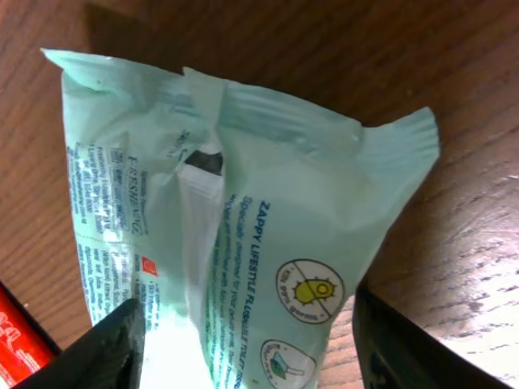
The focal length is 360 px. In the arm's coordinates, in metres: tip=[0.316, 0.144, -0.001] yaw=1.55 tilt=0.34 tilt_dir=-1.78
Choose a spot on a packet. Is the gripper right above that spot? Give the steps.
Packet: pixel (241, 192)
Spot straight below the gripper: (241, 326)
Offset right in the picture ~ 0.003 m
Offset up in the picture ~ 0.042 m
Picture right, in the arm's axes = (cos(yaw), sin(yaw)) = (cos(1.55), sin(1.55)) = (0.021, 1.000)
Picture up, in the arm's axes = (-sin(yaw), cos(yaw)) = (-1.000, 0.021)
Move = offset right * picture right + offset up * picture up = 0.003 * (0.021, 1.000) + 0.042 * (-1.000, 0.021) = (-0.042, 0.004) m
Target = tip + move = (0.316, 0.144) + (-0.042, 0.004) = (0.274, 0.148) m
Length of the move = sqrt((-0.042)**2 + 0.004**2) = 0.042 m
Lined up (within 0.02 m)? 0.042 >= 0.02, so no
